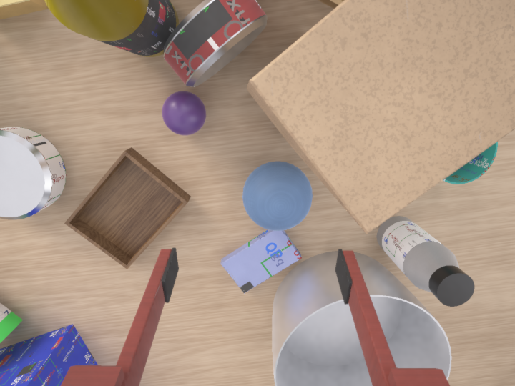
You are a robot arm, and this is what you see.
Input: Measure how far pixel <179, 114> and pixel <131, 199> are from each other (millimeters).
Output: 113mm
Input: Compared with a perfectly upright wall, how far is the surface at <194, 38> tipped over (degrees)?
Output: 73 deg
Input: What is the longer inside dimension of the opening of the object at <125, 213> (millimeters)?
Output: 92mm
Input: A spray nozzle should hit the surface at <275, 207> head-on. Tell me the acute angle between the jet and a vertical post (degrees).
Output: 8 deg
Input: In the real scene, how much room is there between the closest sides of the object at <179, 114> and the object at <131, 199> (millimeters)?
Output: 44mm
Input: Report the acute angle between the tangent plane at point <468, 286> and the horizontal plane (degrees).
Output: 0 deg
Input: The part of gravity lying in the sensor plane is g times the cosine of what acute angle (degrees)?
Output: 74 deg
